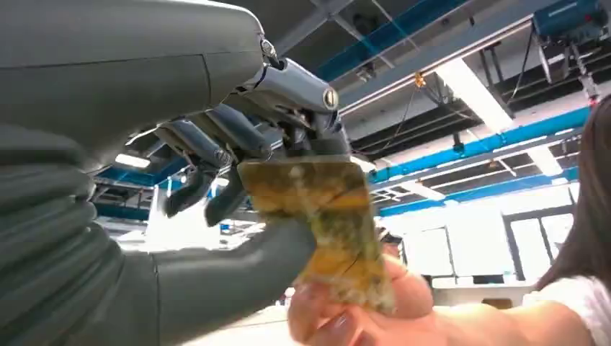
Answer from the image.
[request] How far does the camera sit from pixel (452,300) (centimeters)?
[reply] Around 236.9 centimeters
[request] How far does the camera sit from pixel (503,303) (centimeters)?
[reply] Around 213.7 centimeters
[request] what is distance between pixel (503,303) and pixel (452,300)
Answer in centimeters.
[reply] Around 34.7 centimeters
